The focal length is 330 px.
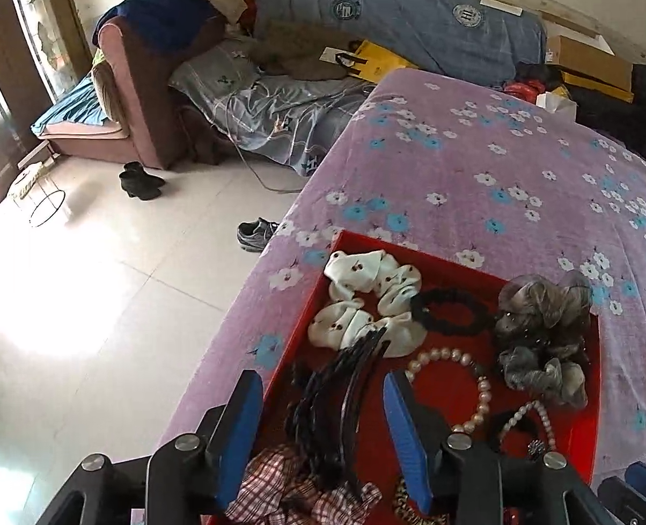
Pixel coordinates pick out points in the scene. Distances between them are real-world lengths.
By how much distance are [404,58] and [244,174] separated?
94.9cm

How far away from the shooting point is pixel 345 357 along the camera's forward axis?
0.186m

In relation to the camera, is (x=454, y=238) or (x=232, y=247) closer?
(x=454, y=238)

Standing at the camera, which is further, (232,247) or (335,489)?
(232,247)

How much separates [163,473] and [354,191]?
300mm

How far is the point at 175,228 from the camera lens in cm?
137.6

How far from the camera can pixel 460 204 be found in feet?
1.052

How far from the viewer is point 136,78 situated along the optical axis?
1.143 m

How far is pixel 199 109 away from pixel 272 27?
1.983ft

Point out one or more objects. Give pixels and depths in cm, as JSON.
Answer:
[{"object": "floral tabletop", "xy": [515, 176], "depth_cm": 35.3}, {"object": "black hair comb", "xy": [354, 391], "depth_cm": 17.2}]

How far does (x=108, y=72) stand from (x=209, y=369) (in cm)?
162.4

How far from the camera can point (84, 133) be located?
149.3cm

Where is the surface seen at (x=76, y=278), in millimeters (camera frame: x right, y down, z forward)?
(-1174, 48, 1254)

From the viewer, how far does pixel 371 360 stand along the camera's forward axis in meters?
0.195

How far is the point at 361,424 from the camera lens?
0.640ft

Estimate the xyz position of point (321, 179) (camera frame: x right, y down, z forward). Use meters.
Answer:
(-0.001, -0.088, 0.341)

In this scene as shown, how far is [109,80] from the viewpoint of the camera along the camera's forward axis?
1.147 meters
